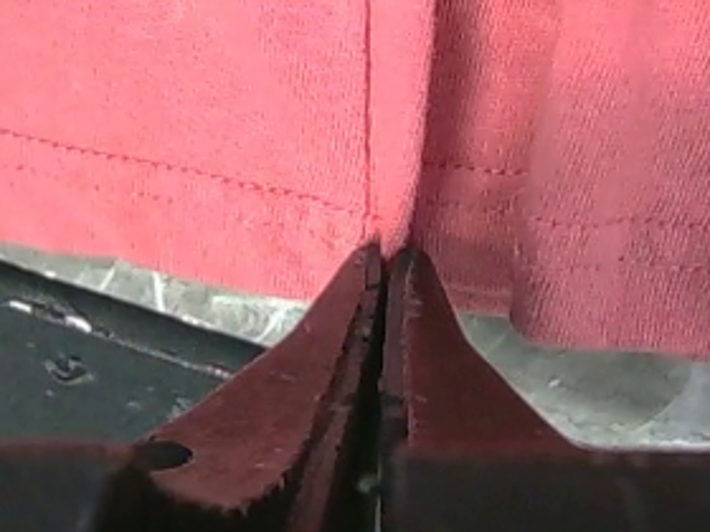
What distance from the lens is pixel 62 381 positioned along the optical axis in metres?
0.191

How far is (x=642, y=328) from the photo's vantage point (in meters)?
0.139

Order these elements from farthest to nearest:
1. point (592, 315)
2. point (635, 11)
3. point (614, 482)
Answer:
point (592, 315) > point (635, 11) > point (614, 482)

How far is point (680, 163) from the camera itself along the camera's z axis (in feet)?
0.411

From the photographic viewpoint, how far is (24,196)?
0.535 ft

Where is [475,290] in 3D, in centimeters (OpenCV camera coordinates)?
(1.8, 0.3, 14.9)

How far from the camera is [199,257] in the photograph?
0.527ft

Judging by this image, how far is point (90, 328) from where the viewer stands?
0.183m

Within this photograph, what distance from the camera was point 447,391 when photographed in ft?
0.309

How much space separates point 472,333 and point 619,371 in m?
0.024

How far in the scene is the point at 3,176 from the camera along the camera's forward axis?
0.162m

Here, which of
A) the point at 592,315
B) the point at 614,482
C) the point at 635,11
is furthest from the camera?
the point at 592,315

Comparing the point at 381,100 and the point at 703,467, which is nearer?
the point at 703,467

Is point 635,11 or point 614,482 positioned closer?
point 614,482

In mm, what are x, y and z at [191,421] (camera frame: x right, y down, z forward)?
(-14, 13, 89)

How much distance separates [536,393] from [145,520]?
130 mm

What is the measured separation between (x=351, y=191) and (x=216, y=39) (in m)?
0.029

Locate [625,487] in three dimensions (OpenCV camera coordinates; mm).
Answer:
(9, 7, 34)

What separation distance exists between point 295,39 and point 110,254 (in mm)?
52

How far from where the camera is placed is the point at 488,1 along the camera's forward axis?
0.126 meters

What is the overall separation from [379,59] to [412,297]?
33 mm

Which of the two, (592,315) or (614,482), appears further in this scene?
(592,315)

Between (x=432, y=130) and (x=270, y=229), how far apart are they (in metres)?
0.031
